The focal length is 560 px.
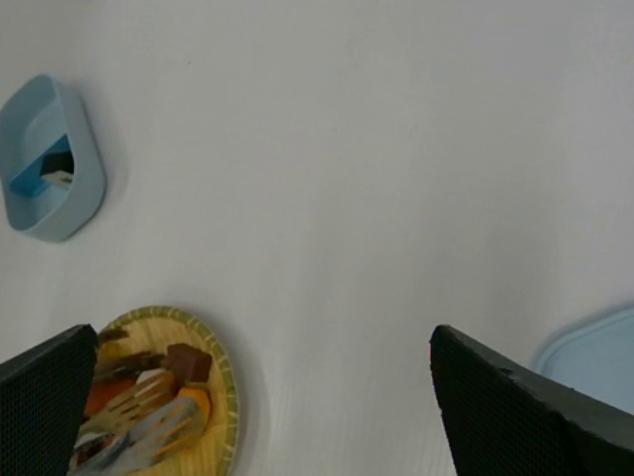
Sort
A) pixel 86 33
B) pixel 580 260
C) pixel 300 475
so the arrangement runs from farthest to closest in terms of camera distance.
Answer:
1. pixel 86 33
2. pixel 300 475
3. pixel 580 260

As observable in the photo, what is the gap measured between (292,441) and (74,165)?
1.054 feet

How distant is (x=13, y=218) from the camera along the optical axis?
535 mm

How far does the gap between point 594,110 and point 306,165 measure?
0.201 m

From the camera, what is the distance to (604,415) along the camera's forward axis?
3.58 inches

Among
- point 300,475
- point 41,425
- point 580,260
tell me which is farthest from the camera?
point 300,475

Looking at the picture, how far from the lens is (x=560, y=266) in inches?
13.46

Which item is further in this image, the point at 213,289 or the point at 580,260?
the point at 213,289

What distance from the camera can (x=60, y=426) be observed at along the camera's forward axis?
119mm

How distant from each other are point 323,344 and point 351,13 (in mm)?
278

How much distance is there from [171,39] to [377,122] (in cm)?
26.8

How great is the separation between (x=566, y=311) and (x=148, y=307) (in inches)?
11.89

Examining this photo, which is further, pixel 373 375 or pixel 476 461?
pixel 373 375

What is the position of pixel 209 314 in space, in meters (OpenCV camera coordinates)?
(-0.086, 0.062, 0.440)

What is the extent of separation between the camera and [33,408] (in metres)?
0.105

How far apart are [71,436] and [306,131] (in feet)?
1.178

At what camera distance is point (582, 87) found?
1.219 ft

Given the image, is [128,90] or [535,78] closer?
[535,78]

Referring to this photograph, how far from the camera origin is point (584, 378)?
12.44 inches

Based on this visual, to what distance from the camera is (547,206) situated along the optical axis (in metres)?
0.357

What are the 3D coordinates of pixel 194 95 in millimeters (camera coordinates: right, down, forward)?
(-118, -135, 528)

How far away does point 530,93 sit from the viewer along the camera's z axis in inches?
15.18

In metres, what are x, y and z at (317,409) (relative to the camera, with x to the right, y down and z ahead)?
(0.000, 0.117, 0.376)
